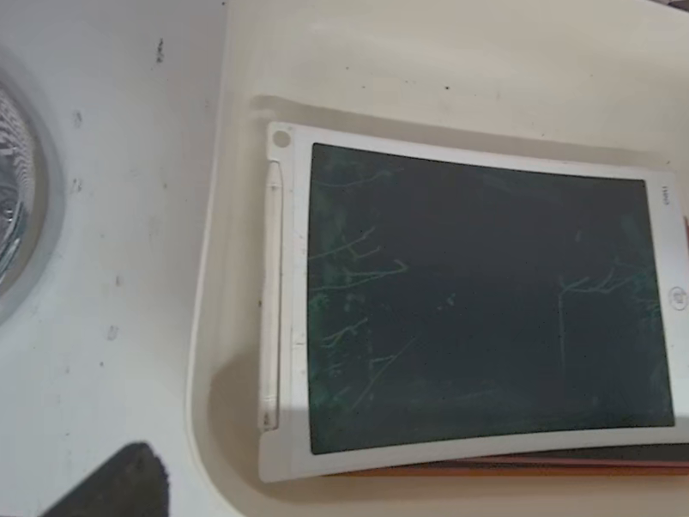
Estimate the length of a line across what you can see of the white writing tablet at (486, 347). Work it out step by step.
True span ≈ 17.4 cm
Endpoints: (486, 144), (486, 468)
Apparent span = 468 - 144 = 324 px
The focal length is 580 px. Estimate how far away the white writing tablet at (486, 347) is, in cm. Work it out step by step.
Depth = focal length · true span / apparent span = 580 · 17.4 / 324 = 31.1 cm
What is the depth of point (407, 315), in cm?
30.6
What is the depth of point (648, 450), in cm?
32.9
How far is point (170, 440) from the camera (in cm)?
27.1
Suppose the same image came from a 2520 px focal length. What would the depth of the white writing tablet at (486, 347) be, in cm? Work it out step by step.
Depth = focal length · true span / apparent span = 2520 · 17.4 / 324 = 135.3 cm
